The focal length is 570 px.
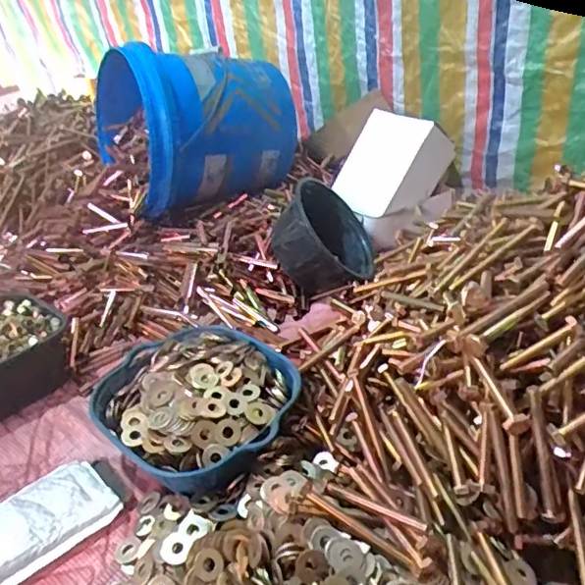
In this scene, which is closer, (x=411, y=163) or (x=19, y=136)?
(x=411, y=163)

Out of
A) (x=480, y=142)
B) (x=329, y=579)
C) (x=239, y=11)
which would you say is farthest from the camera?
(x=239, y=11)

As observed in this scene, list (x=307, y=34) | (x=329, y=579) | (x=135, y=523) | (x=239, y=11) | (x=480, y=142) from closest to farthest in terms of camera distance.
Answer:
(x=329, y=579) → (x=135, y=523) → (x=480, y=142) → (x=307, y=34) → (x=239, y=11)

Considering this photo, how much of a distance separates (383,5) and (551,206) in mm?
630

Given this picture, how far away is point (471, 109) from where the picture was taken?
1.03 m

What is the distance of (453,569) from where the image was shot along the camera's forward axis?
422 mm

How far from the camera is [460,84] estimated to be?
1.02 meters

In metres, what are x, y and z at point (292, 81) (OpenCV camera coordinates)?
(0.001, -0.478, 1.285)

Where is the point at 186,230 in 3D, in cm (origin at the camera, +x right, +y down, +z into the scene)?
(-17.6, -10.4, 94.2)

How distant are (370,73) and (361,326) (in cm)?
68.5

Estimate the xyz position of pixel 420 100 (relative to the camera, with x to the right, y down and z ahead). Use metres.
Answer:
(0.245, -0.367, 1.083)

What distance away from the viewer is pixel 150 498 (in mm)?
541

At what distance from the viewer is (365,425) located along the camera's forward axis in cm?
52.9

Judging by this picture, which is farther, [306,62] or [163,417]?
[306,62]

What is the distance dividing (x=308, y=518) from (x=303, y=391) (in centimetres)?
15.2

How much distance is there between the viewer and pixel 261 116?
3.030 feet

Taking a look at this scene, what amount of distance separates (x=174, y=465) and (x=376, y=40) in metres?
0.89

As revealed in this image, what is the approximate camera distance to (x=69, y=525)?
50.9cm

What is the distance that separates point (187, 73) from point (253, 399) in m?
0.56

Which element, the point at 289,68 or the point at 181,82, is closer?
the point at 181,82

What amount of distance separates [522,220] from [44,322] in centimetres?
55.3

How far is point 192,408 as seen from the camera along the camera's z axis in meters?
0.54

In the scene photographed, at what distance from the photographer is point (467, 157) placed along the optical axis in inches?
43.18
